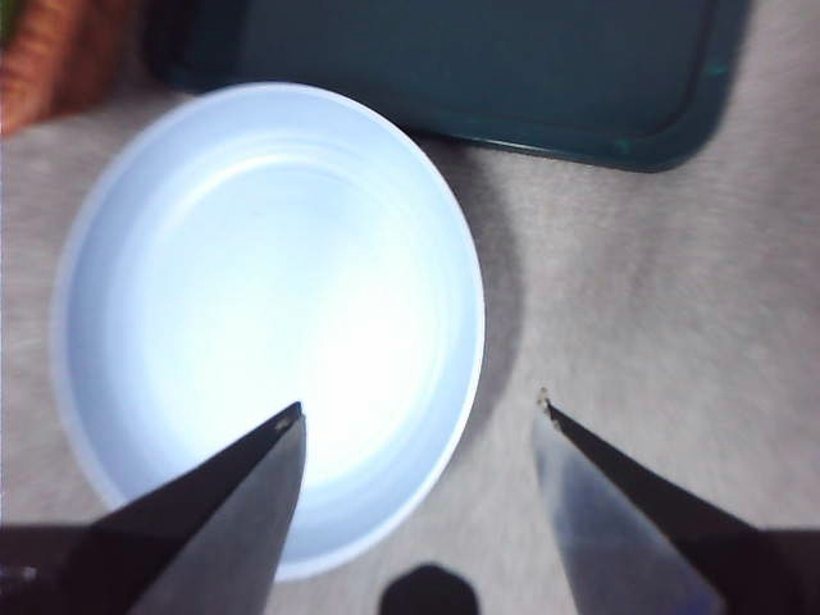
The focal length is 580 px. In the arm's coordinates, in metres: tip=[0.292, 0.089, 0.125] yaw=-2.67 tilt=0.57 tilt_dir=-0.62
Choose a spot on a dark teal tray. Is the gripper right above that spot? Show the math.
Dark teal tray: at (598, 82)
Spot straight below the gripper: (500, 415)
Offset right in the image ≈ 0.040 m
Offset up in the image ≈ 0.129 m
Image right, in the arm's axes = (cos(yaw), sin(yaw)) = (cos(-2.67), sin(-2.67)) = (-0.891, -0.454)
Image up, in the arm's axes = (-sin(yaw), cos(yaw)) = (0.454, -0.891)
Move = offset right · image right + offset up · image up = 0.040 · (-0.891, -0.454) + 0.129 · (0.454, -0.891) = (0.023, -0.133) m
Target = tip + move = (0.292, 0.089) + (0.023, -0.133) = (0.315, -0.044) m
Length of the move = √(0.023² + (-0.133)²) = 0.135 m
Lined up (within 0.02 m)? 0.135 ≥ 0.02, so no
